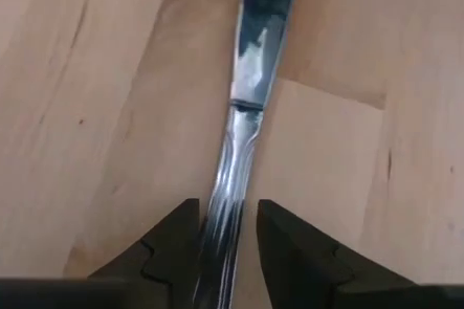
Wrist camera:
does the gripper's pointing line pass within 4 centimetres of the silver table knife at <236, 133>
yes
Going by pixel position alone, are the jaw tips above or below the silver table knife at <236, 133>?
below
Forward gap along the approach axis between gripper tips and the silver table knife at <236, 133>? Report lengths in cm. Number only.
1.6
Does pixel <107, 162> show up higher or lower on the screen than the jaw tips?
higher
